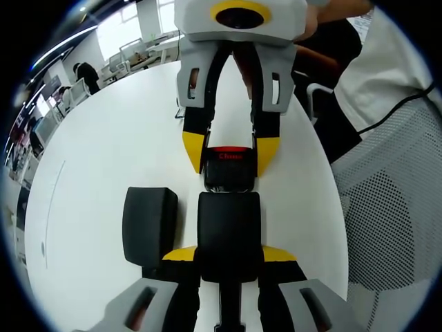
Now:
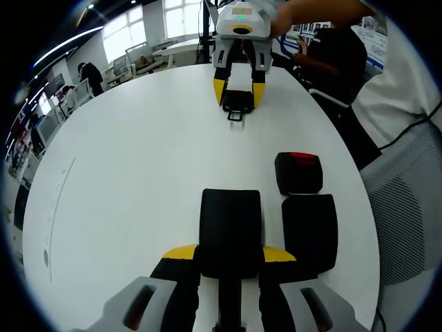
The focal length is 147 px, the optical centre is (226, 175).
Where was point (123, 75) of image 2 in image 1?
[119, 71]
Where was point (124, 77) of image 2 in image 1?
[120, 74]
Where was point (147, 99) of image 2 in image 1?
[122, 98]
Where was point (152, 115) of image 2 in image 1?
[121, 114]
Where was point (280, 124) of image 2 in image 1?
[235, 112]
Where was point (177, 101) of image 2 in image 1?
[144, 98]
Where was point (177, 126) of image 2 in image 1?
[137, 123]
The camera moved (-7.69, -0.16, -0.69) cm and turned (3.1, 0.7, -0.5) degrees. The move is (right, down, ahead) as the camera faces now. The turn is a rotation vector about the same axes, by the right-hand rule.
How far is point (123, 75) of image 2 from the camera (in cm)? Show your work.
Match in image 1: (119, 71)
Lens distortion: too large to triangulate
Depth by eye ≈ 149.0 cm
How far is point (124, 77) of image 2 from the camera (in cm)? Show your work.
Match in image 1: (120, 74)
Lens distortion: too large to triangulate
Depth by eye ≈ 150.7 cm
